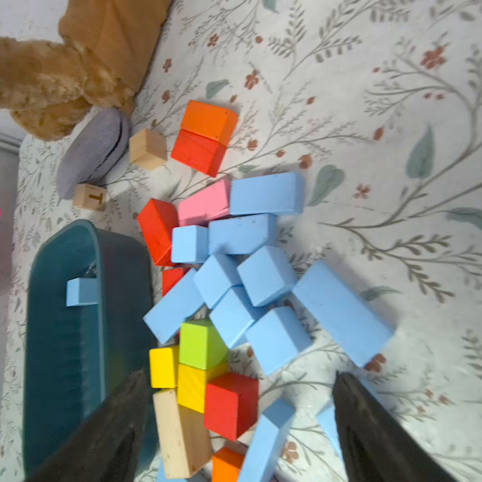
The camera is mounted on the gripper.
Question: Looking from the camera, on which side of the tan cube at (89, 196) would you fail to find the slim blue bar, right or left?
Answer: left

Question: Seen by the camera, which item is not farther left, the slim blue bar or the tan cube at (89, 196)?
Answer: the slim blue bar

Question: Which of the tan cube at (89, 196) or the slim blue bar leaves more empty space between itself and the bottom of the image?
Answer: the tan cube

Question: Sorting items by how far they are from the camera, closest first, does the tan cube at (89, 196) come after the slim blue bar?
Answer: yes

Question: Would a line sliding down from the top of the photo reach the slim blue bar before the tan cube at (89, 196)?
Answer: no

